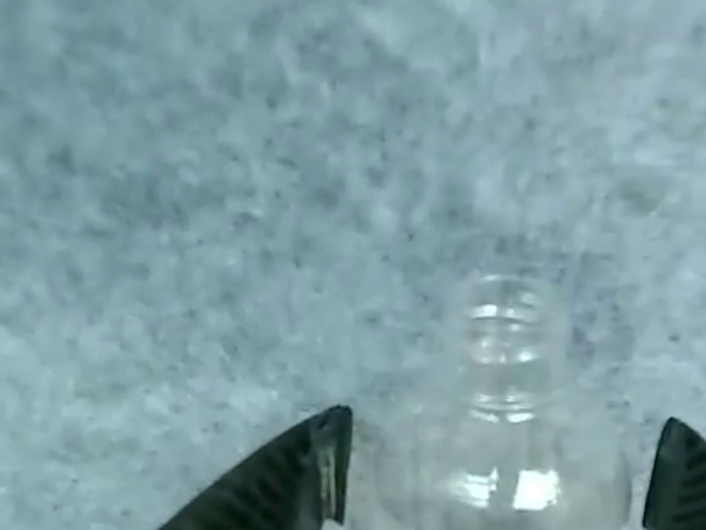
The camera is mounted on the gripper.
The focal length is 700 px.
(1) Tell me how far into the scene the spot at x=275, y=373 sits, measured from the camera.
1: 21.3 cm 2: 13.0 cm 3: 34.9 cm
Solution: 2
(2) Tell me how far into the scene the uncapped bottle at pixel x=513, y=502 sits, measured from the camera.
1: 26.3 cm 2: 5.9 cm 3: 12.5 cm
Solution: 3
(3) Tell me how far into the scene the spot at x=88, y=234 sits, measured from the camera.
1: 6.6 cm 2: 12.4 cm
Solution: 2
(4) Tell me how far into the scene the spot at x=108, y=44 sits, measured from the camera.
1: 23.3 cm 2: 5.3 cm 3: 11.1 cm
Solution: 3
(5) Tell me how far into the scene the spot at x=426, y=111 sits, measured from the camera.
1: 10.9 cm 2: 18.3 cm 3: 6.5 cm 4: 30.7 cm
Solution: 1
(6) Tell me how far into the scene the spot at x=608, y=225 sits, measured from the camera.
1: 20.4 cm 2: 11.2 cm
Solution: 2
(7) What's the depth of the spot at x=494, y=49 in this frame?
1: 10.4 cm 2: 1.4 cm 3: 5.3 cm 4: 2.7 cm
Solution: 1
